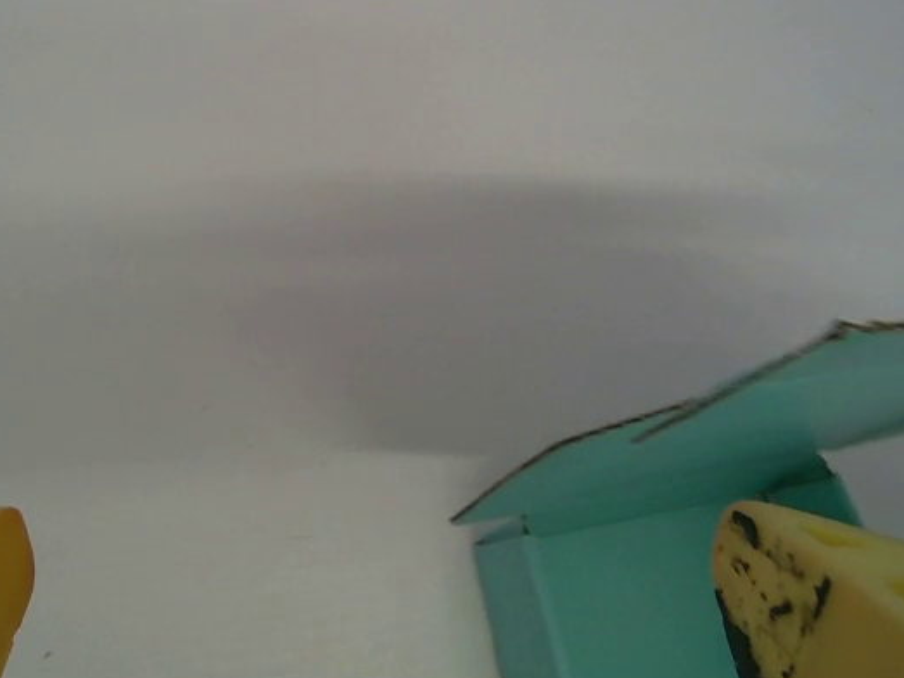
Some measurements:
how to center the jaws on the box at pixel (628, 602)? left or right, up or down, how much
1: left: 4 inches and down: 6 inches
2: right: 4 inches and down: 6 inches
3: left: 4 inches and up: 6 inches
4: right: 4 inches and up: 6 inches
2
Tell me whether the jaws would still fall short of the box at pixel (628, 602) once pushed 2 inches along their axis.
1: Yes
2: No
1
